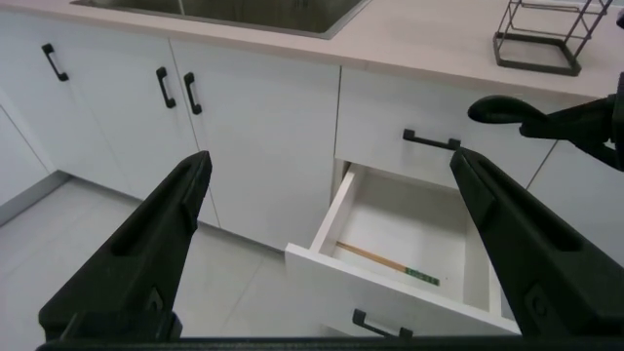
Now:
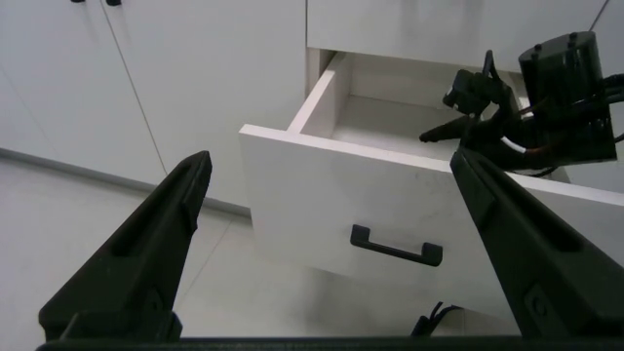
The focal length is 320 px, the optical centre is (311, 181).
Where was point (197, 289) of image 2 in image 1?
[238, 312]
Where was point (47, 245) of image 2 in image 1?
hidden
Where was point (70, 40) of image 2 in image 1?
[159, 126]
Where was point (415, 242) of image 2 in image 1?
[396, 326]
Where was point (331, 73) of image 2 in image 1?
[352, 175]
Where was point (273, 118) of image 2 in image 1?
[306, 197]
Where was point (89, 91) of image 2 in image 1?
[166, 158]
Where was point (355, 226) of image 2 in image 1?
[356, 310]
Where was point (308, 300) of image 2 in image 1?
[323, 330]
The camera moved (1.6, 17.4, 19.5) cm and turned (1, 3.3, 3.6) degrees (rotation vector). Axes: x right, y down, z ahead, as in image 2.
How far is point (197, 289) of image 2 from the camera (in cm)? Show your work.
Match in image 1: (238, 312)
Lens distortion: small
Without the rotation = (238, 312) rotated by (-1, -3.3, -3.6) degrees = (227, 326)
Parallax in y = 326 - 289 = 37 px
Pixels from centre = 326 - 181 = 145 px
Depth = (focal length * move down - pixels from centre * move ahead) / parallax = (320 * 17.4 - 145 * 19.5) / 37 = (5568 - 2827.5) / 37 = 2740.5 / 37 = 74.1 cm
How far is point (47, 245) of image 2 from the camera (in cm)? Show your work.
Match in image 1: hidden, so can't triangulate
Depth: about 80.8 cm
